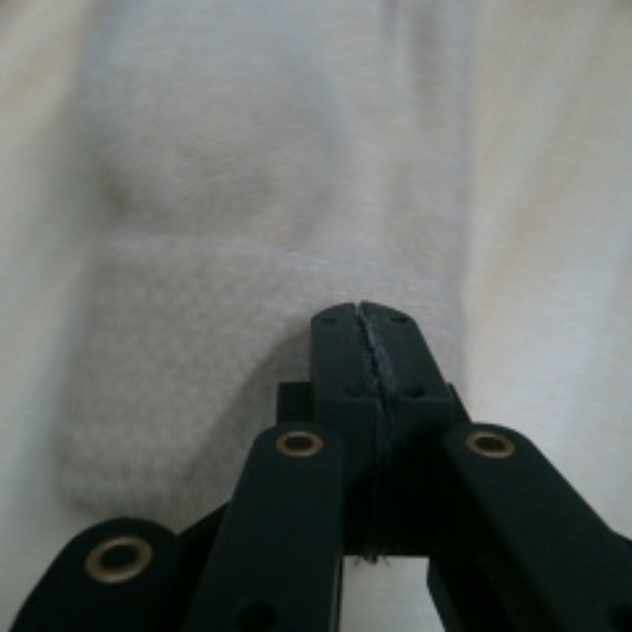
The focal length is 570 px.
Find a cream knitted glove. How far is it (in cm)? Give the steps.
Location: (277, 111)
Edges: (101, 253), (462, 270)
Size in the image = √((462 − 101)² + (270 − 253)²) = 361 px
Real size ≈ 8.3 cm
Distance = focal length × real size / size in the image = 570 × 8.3 / 361 = 13.1 cm
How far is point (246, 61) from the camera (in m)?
0.148
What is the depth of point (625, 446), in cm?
12.7
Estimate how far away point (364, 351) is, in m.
0.090
